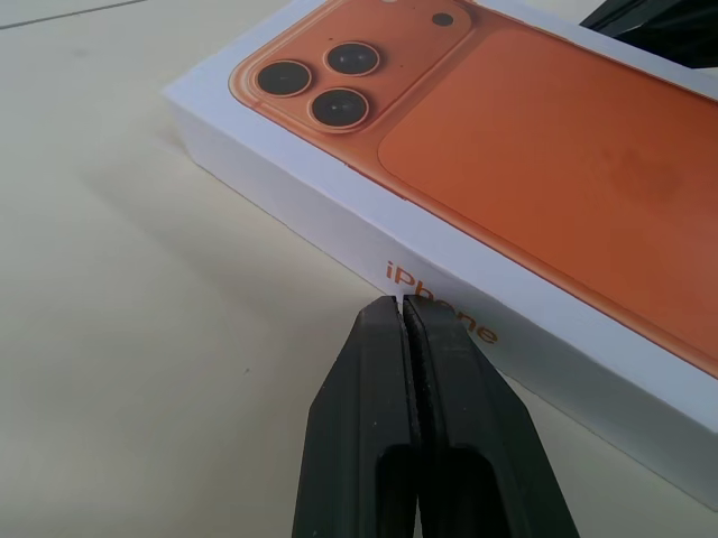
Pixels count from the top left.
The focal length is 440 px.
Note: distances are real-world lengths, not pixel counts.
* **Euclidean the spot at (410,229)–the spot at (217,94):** 2.4 in
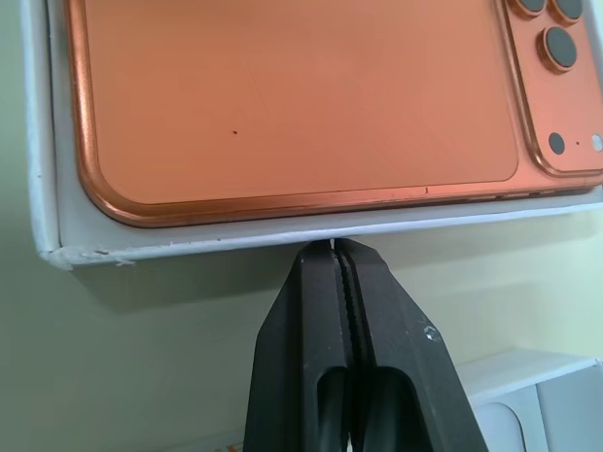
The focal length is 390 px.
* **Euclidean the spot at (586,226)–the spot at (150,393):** 6.7 in
